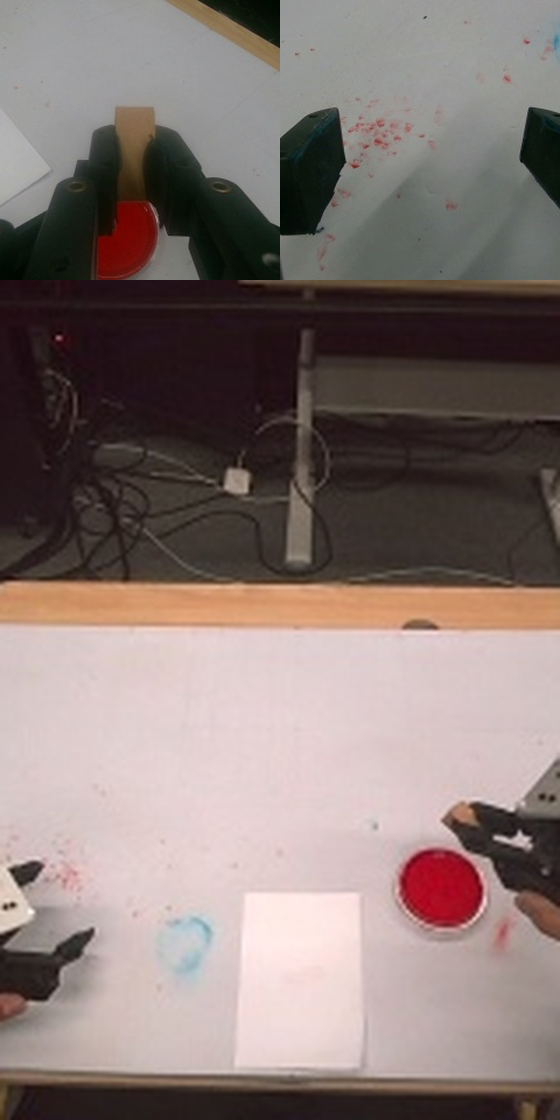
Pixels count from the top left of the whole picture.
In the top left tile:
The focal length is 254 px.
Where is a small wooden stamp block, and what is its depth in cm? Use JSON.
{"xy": [134, 132], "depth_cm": 10.8}
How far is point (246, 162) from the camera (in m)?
0.263
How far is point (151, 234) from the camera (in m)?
0.195
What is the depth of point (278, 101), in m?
0.325
